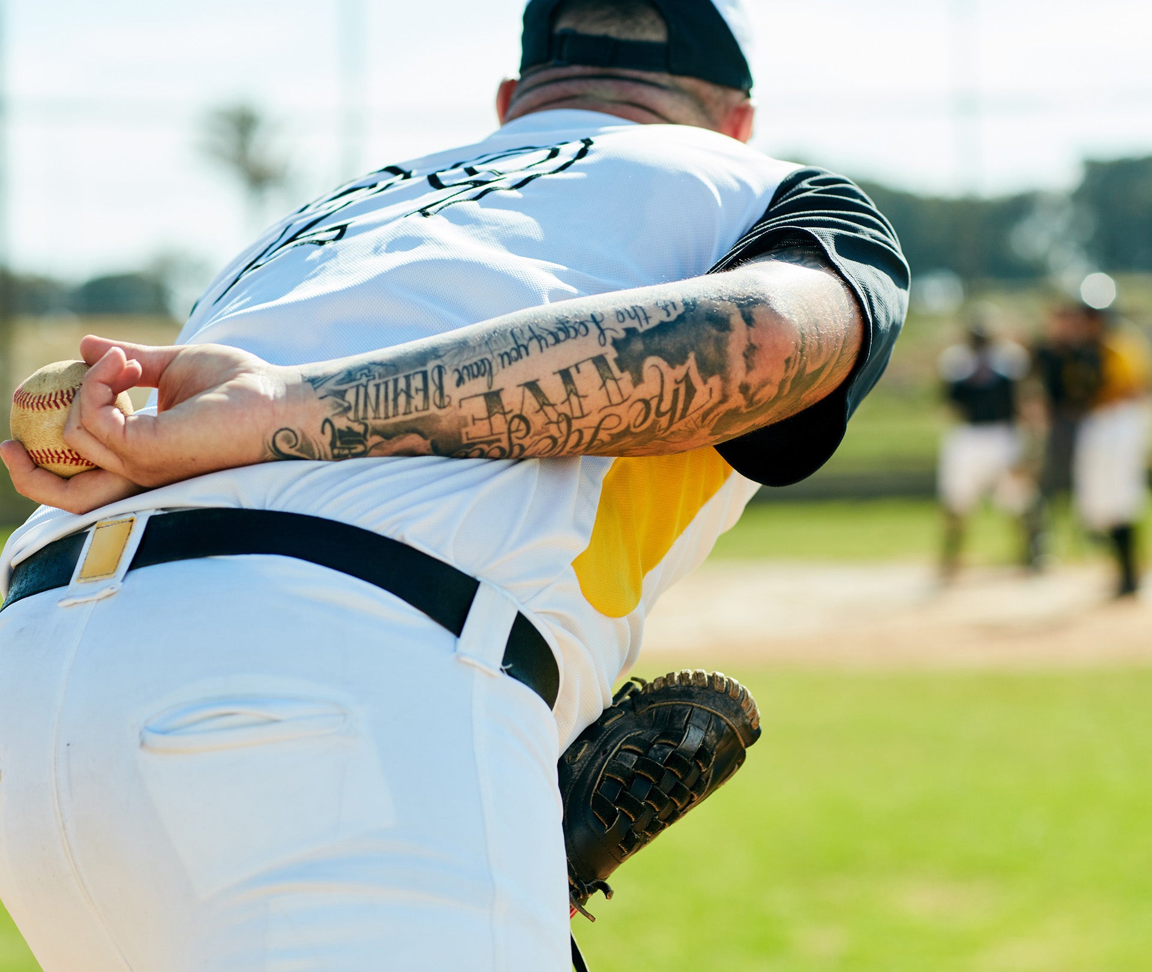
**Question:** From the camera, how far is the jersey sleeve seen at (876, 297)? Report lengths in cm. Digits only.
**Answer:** 122.6

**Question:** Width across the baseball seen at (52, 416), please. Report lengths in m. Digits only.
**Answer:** 0.077

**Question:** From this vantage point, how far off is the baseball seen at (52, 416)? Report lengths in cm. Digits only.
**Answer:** 117.9

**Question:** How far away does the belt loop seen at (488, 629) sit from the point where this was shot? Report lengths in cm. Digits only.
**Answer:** 110.8

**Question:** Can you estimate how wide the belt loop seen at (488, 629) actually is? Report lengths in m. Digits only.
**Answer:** 0.027

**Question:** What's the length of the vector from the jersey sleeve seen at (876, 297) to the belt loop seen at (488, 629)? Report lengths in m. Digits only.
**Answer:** 0.351

